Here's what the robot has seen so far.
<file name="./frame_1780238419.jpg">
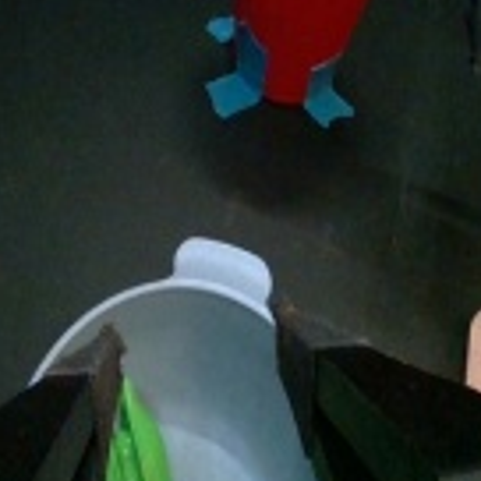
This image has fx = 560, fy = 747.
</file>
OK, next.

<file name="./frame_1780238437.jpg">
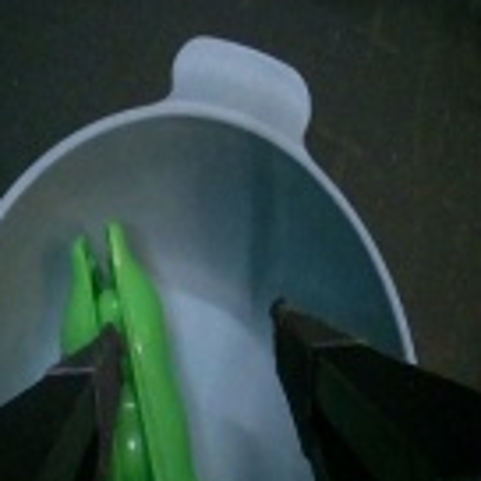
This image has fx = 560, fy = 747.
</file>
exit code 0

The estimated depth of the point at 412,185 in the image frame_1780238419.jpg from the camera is 34.3 centimetres.
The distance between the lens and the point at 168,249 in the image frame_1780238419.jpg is 29.9 centimetres.
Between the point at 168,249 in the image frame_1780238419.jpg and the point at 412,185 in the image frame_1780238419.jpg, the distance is 15.1 centimetres.
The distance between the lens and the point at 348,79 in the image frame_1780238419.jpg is 38.0 centimetres.
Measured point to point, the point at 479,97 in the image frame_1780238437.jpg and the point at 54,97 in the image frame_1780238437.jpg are 17.5 centimetres apart.
